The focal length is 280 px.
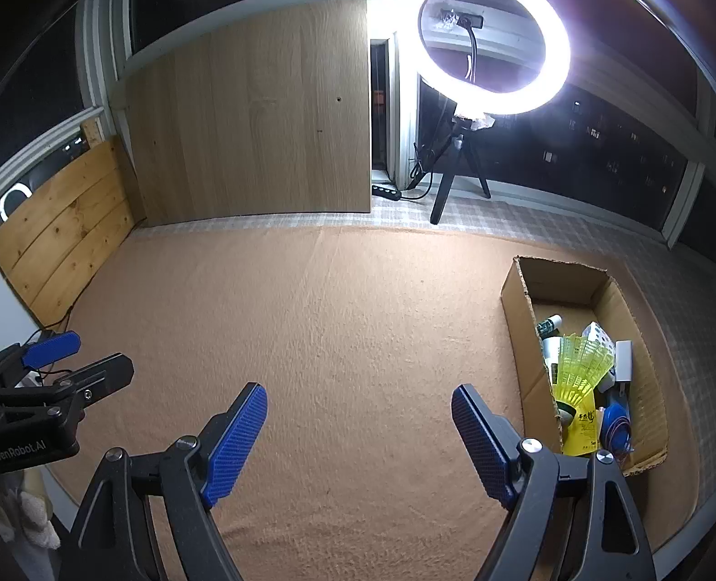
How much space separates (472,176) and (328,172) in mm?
323

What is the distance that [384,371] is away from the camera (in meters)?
0.274

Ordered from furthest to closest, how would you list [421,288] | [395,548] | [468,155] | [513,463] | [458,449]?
[468,155]
[421,288]
[458,449]
[395,548]
[513,463]

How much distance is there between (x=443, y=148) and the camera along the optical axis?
44.6 cm

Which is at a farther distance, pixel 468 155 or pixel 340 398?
pixel 468 155

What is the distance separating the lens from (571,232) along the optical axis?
459mm

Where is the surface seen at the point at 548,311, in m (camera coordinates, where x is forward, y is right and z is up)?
(0.306, 0.248, -0.023)

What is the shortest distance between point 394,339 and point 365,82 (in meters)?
0.394

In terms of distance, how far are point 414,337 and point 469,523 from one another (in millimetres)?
202

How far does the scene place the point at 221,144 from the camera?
438 mm

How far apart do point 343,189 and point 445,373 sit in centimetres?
35.4

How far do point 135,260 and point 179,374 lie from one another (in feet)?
1.177

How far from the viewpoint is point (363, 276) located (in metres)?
0.372

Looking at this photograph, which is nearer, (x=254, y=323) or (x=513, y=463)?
(x=513, y=463)

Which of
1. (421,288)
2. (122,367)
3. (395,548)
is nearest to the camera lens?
(122,367)

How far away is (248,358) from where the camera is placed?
29.1 centimetres

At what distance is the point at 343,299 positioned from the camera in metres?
0.346

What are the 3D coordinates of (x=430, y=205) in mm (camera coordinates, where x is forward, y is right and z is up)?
(511, 137, 165)

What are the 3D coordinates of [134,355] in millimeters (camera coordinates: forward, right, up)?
(295, -315, -83)

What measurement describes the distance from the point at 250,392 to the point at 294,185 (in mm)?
455

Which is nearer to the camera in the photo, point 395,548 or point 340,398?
point 395,548

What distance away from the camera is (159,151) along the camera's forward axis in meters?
0.446

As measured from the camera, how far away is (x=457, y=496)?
7.07 inches
